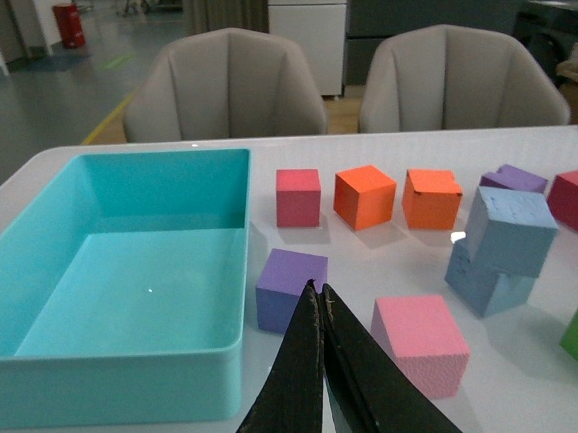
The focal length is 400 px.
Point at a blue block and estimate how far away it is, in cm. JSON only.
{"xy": [512, 227], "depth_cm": 35.1}
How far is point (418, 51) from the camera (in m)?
0.986
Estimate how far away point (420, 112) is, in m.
1.011
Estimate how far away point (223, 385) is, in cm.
28.6
